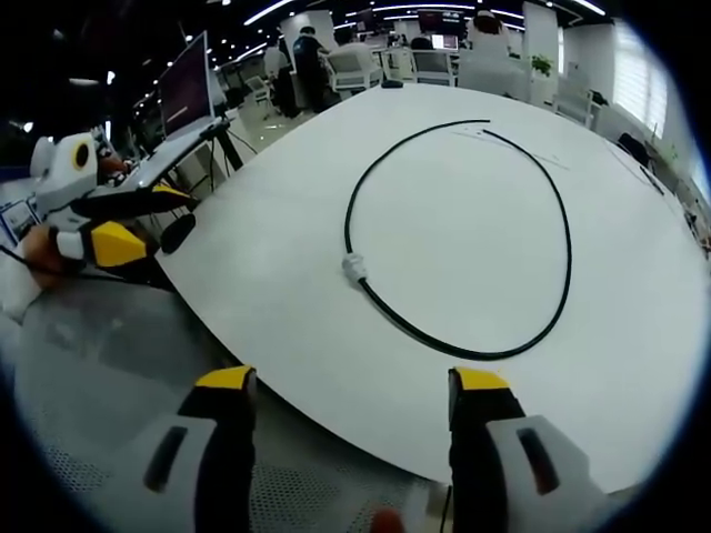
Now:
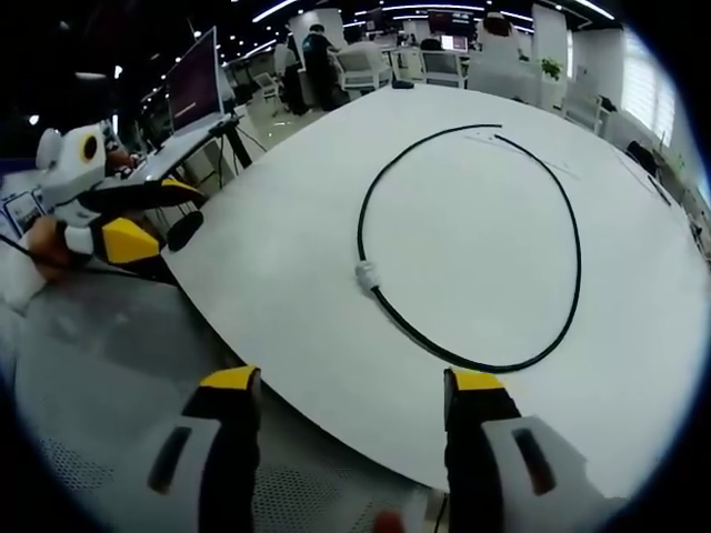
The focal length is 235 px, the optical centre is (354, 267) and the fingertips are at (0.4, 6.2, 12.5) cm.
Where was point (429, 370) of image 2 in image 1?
[421, 360]
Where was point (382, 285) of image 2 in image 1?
[368, 277]
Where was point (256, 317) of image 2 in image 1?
[249, 316]
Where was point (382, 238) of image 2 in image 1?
[369, 233]
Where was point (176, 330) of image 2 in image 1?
[171, 333]
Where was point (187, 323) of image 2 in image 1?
[182, 326]
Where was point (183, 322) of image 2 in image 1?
[179, 325]
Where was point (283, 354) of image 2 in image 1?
[277, 352]
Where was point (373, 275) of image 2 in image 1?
[360, 268]
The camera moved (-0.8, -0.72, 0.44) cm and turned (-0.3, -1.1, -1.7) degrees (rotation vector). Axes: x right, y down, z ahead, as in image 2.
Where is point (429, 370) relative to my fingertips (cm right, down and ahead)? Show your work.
Same point in image 1: (421, 360)
Lens distortion: small
With the camera's turn undone = (421, 360) rotated by (0.3, 1.1, 1.7) degrees = (423, 361)
Disparity in y = 361 - 370 = -9 px, too small to triangulate
Depth by eye ≈ 18.7 cm
Right of the camera ≈ 6.7 cm
Down from the camera ≈ 9.1 cm
From the fingertips = (right, down, depth) - fingertips = (6.7, 9.1, 18.7) - (0.4, 6.2, 12.5) = (6.3, 2.9, 6.2) cm
If I closed now, would that point be between the fingertips? no
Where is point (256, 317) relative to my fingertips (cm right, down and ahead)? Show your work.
Same point in image 1: (249, 316)
Lens distortion: small
With the camera's turn undone = (249, 316) rotated by (0.3, 1.1, 1.7) degrees = (253, 311)
Disparity in y = 311 - 317 = -6 px, too small to triangulate
Depth by eye ≈ 25.2 cm
Right of the camera ≈ -11.4 cm
Down from the camera ≈ 5.7 cm
From the fingertips = (right, down, depth) - fingertips = (-11.4, 5.7, 25.2) - (0.4, 6.2, 12.5) = (-11.8, -0.5, 12.7) cm
If I closed now, would that point be between the fingertips? no
